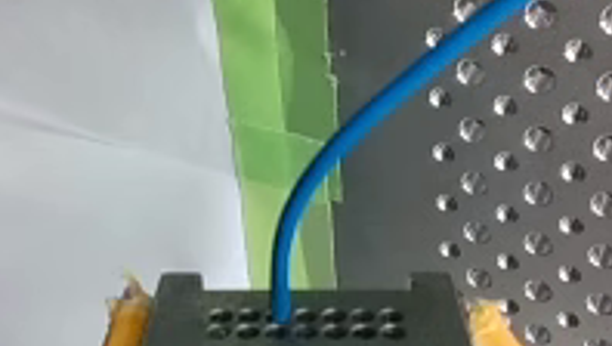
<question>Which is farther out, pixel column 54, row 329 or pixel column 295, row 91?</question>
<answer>pixel column 54, row 329</answer>
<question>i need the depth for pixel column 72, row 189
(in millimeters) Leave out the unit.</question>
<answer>410</answer>
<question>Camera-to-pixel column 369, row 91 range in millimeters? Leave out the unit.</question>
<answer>296</answer>
